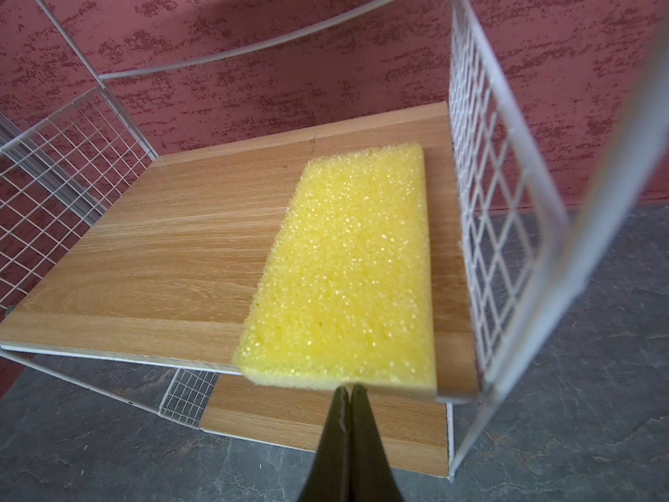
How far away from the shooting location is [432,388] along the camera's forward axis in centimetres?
8.8

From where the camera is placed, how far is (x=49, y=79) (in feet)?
1.475

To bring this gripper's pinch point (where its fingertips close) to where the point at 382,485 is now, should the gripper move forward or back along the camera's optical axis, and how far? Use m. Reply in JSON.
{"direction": "back", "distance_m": 0.037}

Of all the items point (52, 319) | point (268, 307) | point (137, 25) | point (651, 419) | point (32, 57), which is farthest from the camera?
point (32, 57)

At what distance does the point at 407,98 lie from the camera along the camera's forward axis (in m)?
0.361

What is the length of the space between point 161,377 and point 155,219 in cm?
31.4

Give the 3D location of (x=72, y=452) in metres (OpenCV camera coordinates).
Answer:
(-0.353, 0.255, 0.402)

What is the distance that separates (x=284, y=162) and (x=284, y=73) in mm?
216

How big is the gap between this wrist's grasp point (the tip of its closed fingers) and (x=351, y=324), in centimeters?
2.5

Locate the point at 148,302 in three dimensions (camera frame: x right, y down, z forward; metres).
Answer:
(-0.106, 0.028, 0.166)

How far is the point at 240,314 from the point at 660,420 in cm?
38.8

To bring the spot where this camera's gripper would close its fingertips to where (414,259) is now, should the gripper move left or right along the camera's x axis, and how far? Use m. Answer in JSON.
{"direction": "right", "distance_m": 0.031}

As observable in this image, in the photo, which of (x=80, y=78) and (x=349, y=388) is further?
(x=80, y=78)

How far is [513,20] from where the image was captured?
0.283 metres

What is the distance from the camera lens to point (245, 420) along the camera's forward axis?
348 mm

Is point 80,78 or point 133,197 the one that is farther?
point 80,78

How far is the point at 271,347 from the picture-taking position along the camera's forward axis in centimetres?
11.2

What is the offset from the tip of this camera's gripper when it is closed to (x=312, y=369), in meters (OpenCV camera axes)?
(-0.010, -0.009, 0.006)

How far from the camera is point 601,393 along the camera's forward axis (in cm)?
27.9

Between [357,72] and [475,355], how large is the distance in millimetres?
352

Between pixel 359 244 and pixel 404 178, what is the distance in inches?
1.87

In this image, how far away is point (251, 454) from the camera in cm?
33.7

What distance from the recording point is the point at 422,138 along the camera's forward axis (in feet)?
0.600

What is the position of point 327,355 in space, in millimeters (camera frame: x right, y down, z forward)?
(-2, 35, 102)

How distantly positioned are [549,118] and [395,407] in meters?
0.383

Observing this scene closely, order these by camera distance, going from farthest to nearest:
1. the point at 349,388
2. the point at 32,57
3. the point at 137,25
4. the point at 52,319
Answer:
the point at 32,57 > the point at 137,25 > the point at 52,319 > the point at 349,388

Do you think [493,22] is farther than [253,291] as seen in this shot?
Yes
